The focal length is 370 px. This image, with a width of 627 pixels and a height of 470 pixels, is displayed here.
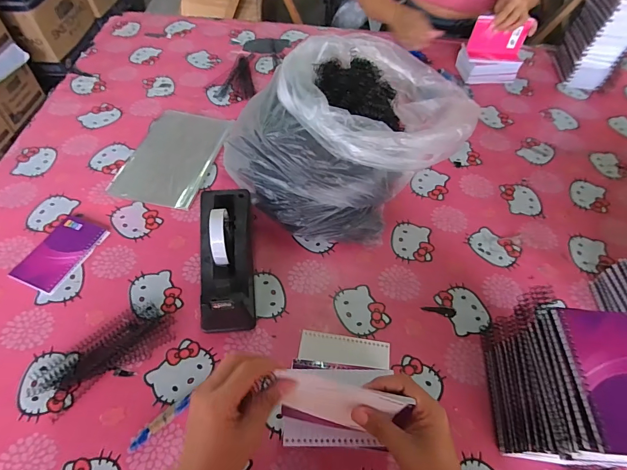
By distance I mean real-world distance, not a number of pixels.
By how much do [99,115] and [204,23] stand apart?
1.582 feet

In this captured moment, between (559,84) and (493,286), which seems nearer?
(493,286)

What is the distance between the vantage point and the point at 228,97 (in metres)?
0.890

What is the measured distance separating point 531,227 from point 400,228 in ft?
0.825

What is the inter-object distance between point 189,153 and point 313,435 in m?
0.578

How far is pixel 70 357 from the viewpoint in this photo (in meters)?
0.524

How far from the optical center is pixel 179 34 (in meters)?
1.067

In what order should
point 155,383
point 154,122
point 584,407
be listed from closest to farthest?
point 584,407 < point 155,383 < point 154,122

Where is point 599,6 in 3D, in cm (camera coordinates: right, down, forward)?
(68.5, -54.8, 88.1)

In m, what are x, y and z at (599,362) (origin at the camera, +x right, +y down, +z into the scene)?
(0.273, 0.122, 0.355)

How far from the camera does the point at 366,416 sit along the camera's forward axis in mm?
365

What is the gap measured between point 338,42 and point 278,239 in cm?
36.4

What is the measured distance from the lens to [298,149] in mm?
561

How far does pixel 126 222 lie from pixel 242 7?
202.7cm

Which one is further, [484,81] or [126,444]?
[484,81]

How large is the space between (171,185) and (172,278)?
20.2cm

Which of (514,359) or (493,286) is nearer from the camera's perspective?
(514,359)

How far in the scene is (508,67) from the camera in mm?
969

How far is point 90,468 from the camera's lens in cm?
45.3

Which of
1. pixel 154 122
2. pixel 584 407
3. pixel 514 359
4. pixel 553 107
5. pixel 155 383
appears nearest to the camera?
pixel 584 407

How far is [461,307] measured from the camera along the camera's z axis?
0.600 m

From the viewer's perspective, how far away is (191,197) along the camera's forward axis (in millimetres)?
699

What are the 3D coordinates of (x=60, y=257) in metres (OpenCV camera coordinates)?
(-0.417, 0.037, 0.610)
